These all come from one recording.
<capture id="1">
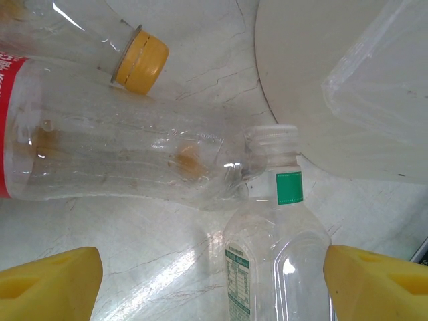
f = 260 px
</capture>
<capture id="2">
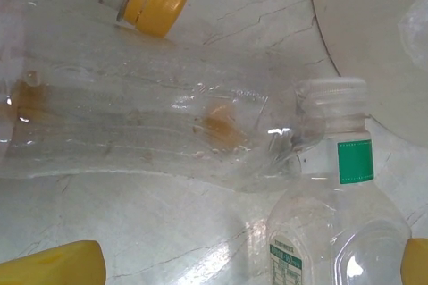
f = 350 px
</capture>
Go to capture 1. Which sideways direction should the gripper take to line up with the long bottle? Left
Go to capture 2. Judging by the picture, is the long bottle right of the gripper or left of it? Left
